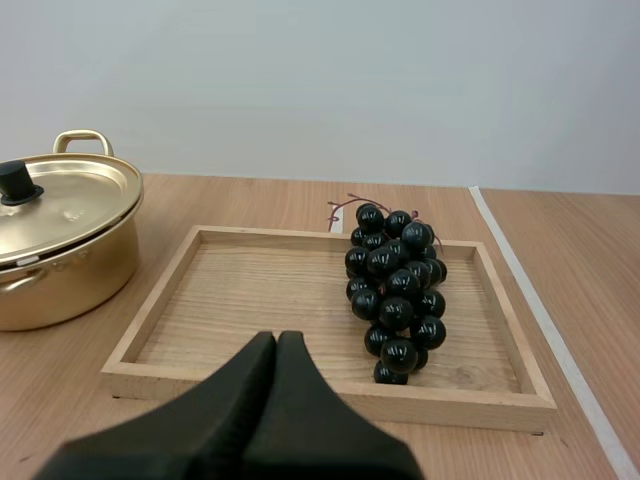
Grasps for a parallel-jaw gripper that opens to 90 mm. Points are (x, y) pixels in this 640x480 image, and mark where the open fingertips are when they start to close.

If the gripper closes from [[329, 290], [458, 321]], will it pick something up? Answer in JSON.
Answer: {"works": true}

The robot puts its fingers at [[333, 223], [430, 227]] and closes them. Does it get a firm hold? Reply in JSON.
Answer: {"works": false, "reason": "misses"}

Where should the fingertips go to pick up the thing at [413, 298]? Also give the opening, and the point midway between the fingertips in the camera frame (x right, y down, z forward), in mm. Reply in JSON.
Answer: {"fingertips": [[329, 284], [457, 292]], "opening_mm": 90, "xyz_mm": [50, 32, 273]}

